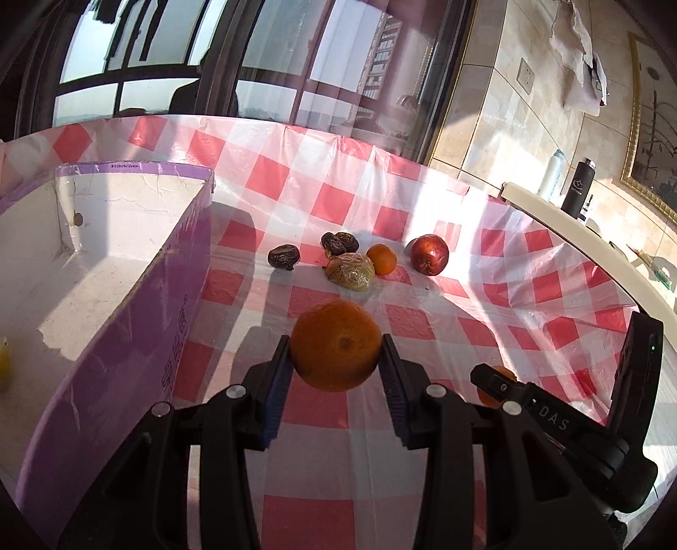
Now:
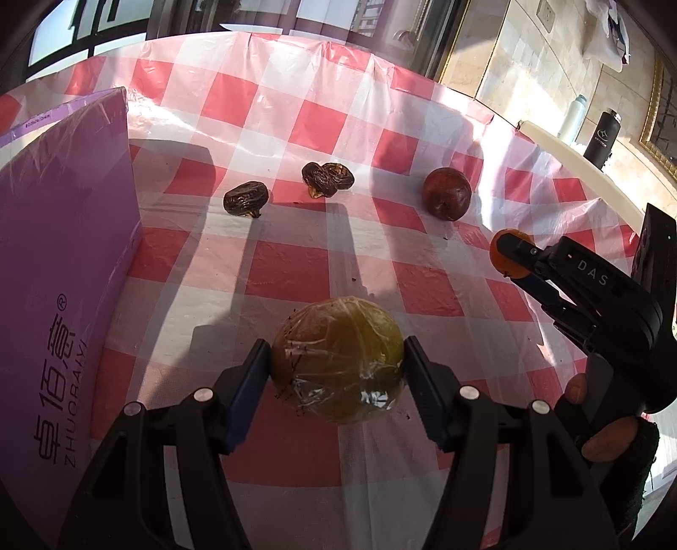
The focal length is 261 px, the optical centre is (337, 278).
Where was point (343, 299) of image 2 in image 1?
hidden
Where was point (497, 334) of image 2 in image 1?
[463, 353]
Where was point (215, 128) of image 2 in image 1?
[255, 199]
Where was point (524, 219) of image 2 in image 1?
[498, 270]
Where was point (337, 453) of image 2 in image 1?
[345, 409]
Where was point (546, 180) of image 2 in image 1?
[518, 235]
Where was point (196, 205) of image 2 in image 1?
[244, 257]
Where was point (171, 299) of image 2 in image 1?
[237, 316]
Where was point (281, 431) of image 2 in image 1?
[311, 393]
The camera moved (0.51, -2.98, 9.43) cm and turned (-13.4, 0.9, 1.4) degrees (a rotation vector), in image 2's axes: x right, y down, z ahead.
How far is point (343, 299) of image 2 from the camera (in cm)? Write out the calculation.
In image 1: hidden, so can't triangulate
Depth ≈ 11.0 cm
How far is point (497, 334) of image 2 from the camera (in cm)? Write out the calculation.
In image 1: (463, 353)
Lens distortion: too large to triangulate
Depth ≈ 19.2 cm
